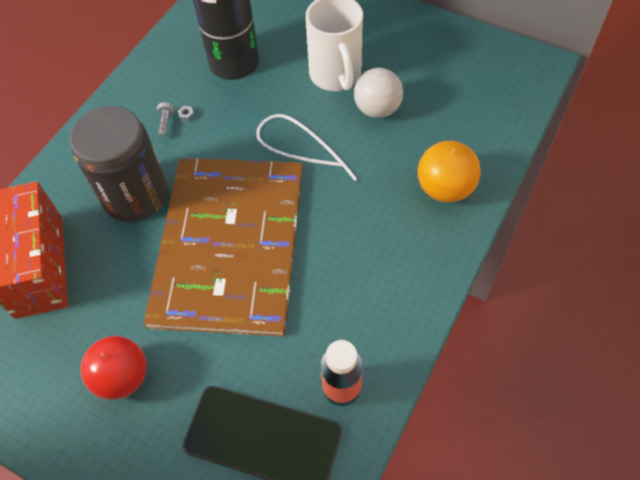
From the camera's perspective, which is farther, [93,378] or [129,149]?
[129,149]

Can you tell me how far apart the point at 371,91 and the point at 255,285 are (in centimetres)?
30.4

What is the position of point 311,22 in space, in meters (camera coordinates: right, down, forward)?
(-0.012, -0.301, 0.939)

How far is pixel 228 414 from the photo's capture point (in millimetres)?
743

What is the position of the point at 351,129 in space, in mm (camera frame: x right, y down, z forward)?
(44, -154, 945)

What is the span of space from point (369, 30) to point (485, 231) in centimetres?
38.4

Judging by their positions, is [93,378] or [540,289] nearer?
[93,378]

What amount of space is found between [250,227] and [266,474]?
301 millimetres

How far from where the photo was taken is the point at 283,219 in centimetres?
86.1

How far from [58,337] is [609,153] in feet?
5.581

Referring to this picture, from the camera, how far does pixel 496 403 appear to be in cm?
163.7

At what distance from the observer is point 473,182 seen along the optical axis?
0.836 m

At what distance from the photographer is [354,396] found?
0.735 m

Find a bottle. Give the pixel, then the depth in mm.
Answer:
(341, 373), 676 mm

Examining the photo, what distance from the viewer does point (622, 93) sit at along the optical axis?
2105 millimetres

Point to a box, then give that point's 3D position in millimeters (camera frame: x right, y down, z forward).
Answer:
[31,252], at (-326, 14, 768)

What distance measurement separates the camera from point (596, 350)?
169.5 cm

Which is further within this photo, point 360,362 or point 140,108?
point 140,108

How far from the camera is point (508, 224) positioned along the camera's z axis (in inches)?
57.19
